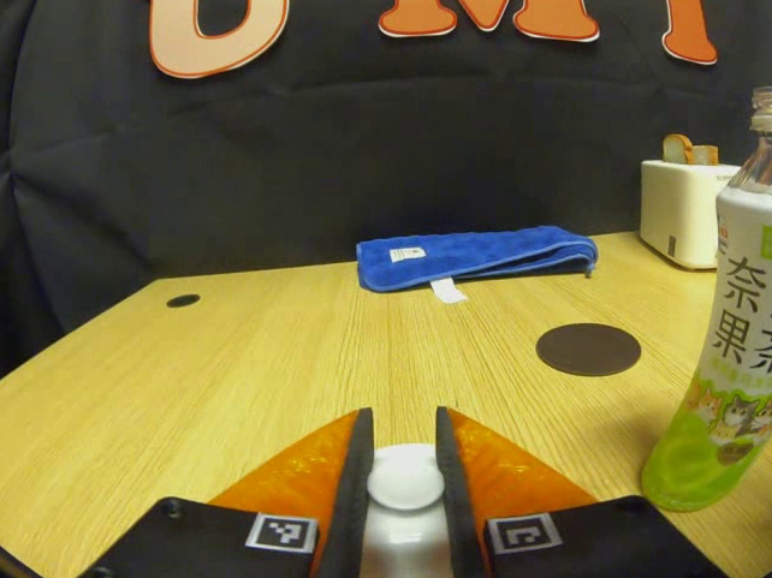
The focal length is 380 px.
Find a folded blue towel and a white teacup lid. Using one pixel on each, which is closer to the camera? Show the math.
Folded blue towel: at (471, 255), depth: about 53.9 cm
White teacup lid: at (405, 477), depth: about 9.8 cm
Comparison: 9.8 < 53.9
Closer: white teacup lid
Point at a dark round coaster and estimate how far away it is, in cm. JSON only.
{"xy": [588, 349], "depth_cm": 29.9}
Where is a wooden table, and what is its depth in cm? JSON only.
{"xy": [207, 377], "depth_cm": 31.1}
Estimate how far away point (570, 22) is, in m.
0.448
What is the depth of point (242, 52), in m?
0.488
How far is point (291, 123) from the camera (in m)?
0.548
